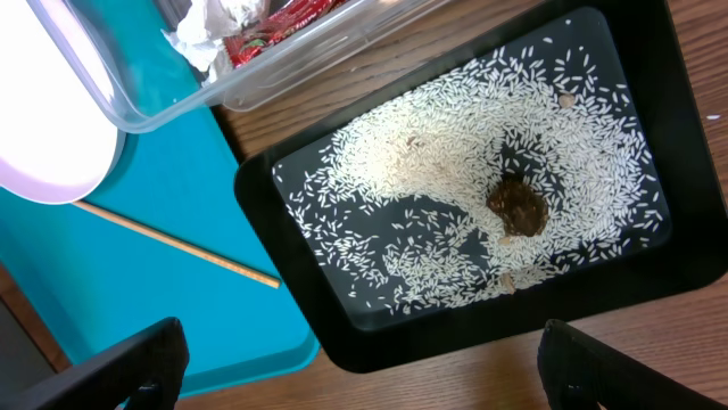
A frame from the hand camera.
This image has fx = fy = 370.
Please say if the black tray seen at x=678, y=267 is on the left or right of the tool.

right

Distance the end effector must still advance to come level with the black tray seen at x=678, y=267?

5.2 inches

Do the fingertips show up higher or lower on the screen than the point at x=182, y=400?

higher

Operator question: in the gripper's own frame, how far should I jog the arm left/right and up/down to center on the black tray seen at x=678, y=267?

right by 8.3 inches, down by 2.7 inches

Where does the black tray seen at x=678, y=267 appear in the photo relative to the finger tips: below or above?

above

